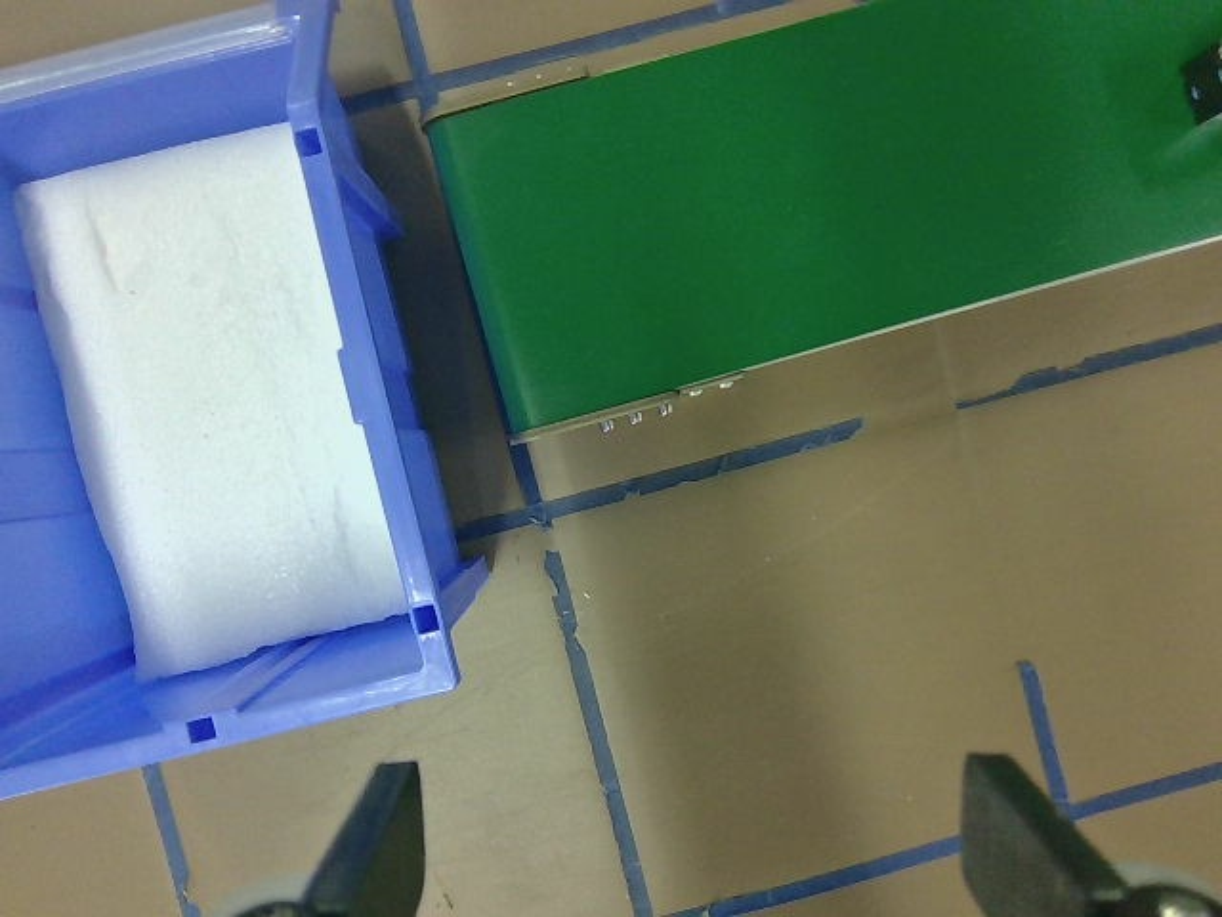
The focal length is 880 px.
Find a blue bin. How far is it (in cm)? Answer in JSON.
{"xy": [79, 717], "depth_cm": 39.9}
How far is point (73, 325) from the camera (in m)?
0.45
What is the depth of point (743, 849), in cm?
49.2
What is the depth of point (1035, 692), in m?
0.49
